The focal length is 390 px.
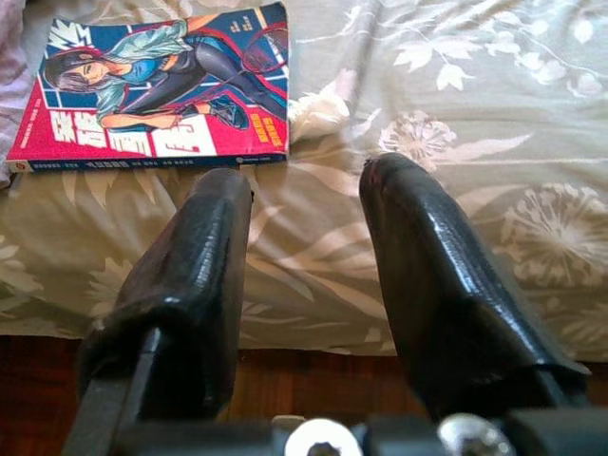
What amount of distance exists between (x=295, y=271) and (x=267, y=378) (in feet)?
1.368

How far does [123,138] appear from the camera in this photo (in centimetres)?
28.6

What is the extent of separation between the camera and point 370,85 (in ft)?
1.041

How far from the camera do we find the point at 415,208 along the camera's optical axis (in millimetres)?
69

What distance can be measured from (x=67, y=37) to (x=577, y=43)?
1.463 ft

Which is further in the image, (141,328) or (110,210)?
(110,210)

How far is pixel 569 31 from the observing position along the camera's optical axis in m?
0.338

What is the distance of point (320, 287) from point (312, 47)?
0.687 feet

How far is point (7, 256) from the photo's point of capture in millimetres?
297

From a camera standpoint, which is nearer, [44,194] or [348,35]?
[44,194]

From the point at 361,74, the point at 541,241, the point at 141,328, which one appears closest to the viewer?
the point at 141,328

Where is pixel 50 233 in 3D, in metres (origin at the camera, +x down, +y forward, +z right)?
(0.006, 0.291, -0.192)

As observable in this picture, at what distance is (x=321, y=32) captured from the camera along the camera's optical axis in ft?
1.130

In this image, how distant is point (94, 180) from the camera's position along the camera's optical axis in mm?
286

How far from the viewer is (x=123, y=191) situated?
284mm

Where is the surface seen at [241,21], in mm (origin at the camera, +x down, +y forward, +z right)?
(-175, 326, -51)

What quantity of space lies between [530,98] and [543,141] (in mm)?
43

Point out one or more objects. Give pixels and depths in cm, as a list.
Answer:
- glossy pink-spined comic book [157,86]: 30.7 cm
